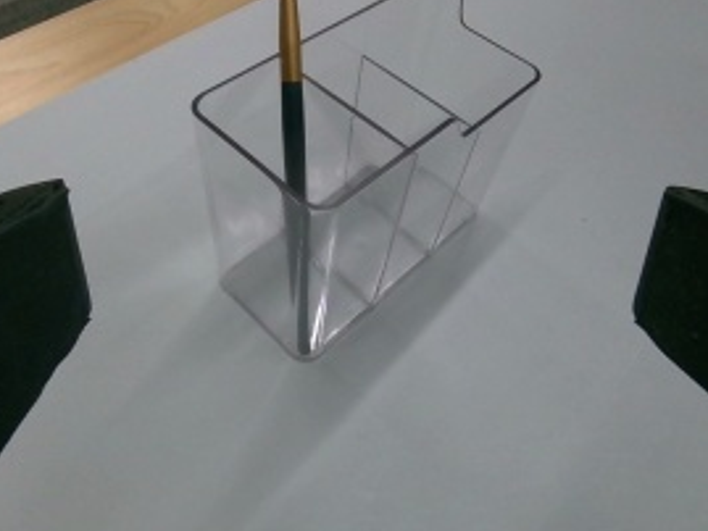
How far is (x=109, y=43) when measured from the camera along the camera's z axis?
376 mm

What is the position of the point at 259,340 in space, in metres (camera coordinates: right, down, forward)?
(-0.041, 0.032, 0.243)

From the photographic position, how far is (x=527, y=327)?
0.261m

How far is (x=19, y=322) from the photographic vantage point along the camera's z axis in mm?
71

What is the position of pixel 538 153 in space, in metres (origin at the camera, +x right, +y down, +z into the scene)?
(0.104, -0.063, 0.327)

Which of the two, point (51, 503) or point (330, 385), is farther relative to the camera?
point (330, 385)

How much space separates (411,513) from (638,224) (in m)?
0.194

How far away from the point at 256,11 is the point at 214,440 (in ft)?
0.941

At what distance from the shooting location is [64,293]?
0.081 meters

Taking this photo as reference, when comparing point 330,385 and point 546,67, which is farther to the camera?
point 546,67

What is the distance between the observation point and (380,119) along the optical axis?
0.241 metres

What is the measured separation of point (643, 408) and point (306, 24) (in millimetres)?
299

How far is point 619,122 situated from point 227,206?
264 mm

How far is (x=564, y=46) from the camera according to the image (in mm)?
389

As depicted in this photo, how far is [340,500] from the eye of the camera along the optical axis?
0.210 m

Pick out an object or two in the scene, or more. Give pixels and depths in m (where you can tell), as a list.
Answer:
- pen (293,140): 0.201 m
- clear organizer (369,190)

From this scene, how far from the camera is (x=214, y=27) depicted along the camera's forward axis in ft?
1.192

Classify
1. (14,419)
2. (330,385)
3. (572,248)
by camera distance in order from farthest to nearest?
(572,248) → (330,385) → (14,419)
